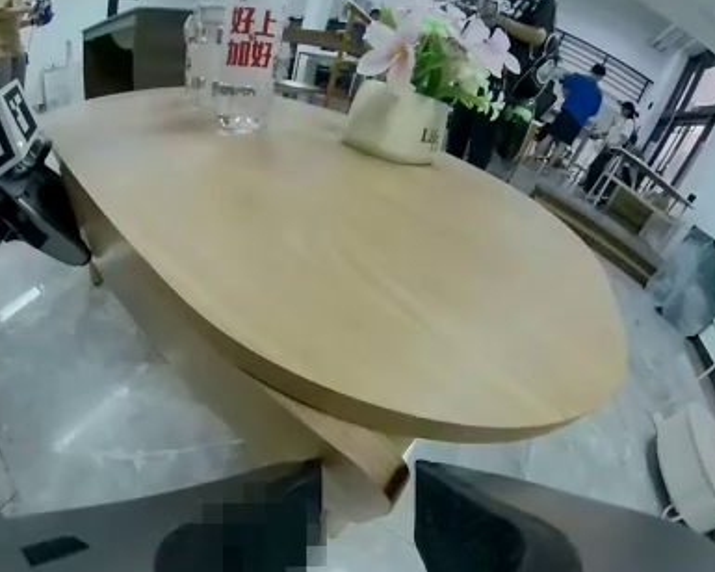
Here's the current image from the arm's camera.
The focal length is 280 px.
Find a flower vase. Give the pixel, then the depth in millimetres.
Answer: column 403, row 99, 263 mm
